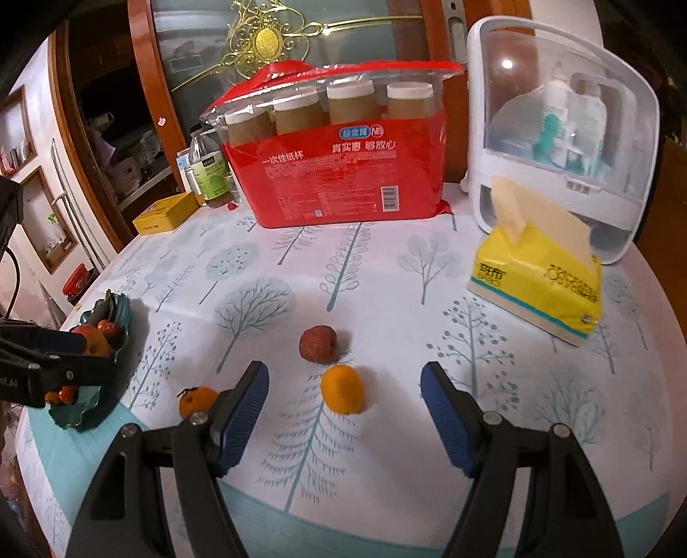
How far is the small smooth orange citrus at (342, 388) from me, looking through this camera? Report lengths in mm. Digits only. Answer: 169
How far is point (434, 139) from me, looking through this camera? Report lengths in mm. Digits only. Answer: 255
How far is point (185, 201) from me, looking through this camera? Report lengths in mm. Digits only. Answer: 501
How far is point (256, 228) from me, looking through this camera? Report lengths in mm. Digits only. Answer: 401
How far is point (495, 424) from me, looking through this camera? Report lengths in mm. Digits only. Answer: 67
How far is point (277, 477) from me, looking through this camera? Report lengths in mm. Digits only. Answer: 151
